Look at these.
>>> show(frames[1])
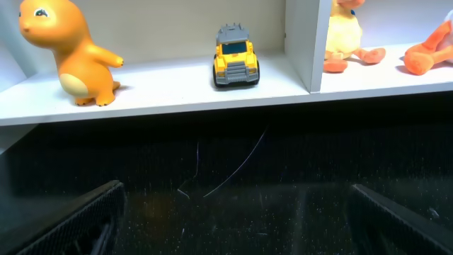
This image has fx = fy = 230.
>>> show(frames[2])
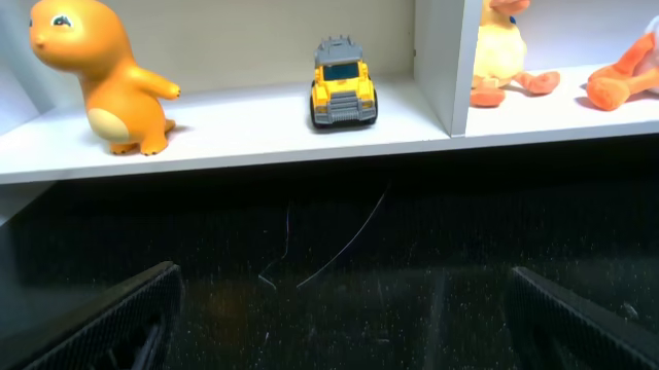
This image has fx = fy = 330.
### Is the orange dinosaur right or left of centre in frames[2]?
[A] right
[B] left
[B]

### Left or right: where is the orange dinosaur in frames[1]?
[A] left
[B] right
[B]

